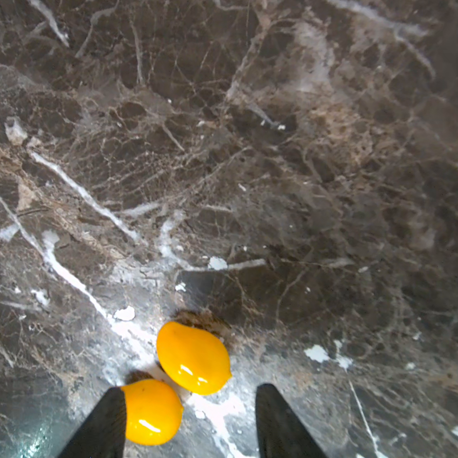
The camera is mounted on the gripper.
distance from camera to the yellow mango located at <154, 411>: 13.5 centimeters
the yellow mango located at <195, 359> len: 3.8 centimeters
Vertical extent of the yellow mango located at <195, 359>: 2.0 centimeters
